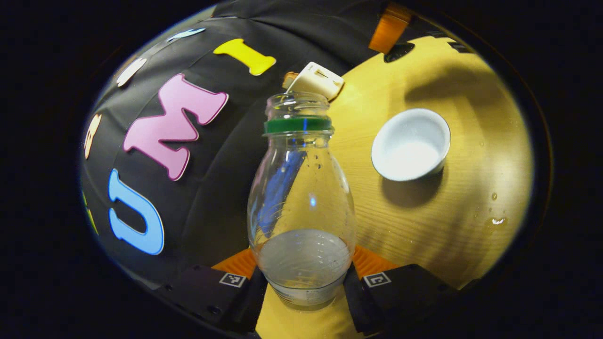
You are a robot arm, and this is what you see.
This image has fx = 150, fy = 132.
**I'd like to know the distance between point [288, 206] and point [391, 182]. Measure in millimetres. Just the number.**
155

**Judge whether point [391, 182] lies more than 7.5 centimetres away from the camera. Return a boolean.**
true

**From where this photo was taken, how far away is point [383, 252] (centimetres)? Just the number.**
12.8

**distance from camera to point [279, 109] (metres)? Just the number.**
0.074

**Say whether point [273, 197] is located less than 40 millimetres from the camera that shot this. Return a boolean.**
false

